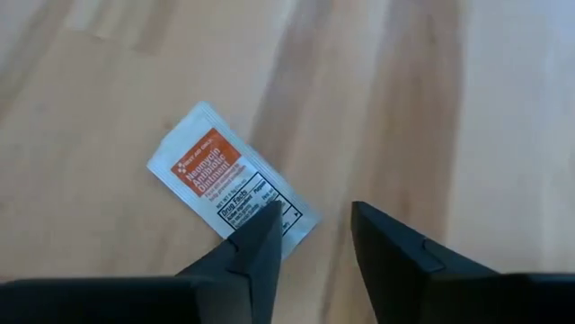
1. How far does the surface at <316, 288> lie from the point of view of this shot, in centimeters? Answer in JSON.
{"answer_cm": 10}
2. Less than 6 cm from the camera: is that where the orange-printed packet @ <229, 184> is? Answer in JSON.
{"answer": false}
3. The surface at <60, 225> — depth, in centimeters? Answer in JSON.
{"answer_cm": 9}
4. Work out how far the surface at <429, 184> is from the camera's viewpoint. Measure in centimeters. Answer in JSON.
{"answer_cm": 11}
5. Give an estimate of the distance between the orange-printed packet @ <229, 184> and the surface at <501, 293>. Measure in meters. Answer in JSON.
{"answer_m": 0.08}
